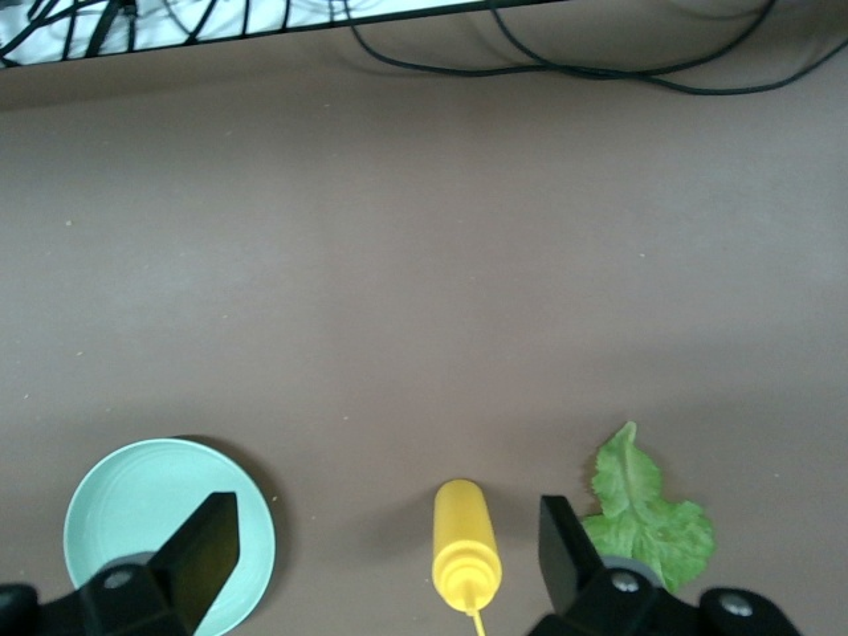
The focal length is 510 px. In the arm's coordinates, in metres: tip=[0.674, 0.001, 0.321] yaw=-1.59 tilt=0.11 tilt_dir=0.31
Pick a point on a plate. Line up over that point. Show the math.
Plate: pixel (134, 500)
Where the gripper would land: (425, 380)
Error right in the picture ≈ -0.284 m
Error up in the picture ≈ -0.113 m
Picture right, in the arm's axes = (cos(yaw), sin(yaw)) = (cos(-1.59), sin(-1.59)) = (-0.019, -1.000)
Picture up, in the arm's axes = (-sin(yaw), cos(yaw)) = (1.000, -0.019)
Move = error right · picture right + error up · picture up = -0.284 · (-0.019, -1.000) + (-0.113) · (1.000, -0.019) = (-0.108, 0.286) m
Target = tip + move = (0.674, 0.001) + (-0.108, 0.286) = (0.566, 0.287) m
Length of the move = √((-0.108)² + 0.286²) = 0.306 m
Already lined up (within 0.02 m)? 0.306 ≥ 0.02, so no
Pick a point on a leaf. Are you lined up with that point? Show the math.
Leaf: pixel (655, 530)
Where the gripper would land: (425, 380)
Error right in the picture ≈ 0.212 m
Error up in the picture ≈ -0.141 m
Picture right, in the arm's axes = (cos(yaw), sin(yaw)) = (cos(-1.59), sin(-1.59)) = (-0.019, -1.000)
Picture up, in the arm's axes = (-sin(yaw), cos(yaw)) = (1.000, -0.019)
Move = error right · picture right + error up · picture up = 0.212 · (-0.019, -1.000) + (-0.141) · (1.000, -0.019) = (-0.145, -0.209) m
Target = tip + move = (0.674, 0.001) + (-0.145, -0.209) = (0.529, -0.208) m
Length of the move = √((-0.145)² + (-0.209)²) = 0.254 m
Lined up (within 0.02 m)? 0.254 ≥ 0.02, so no
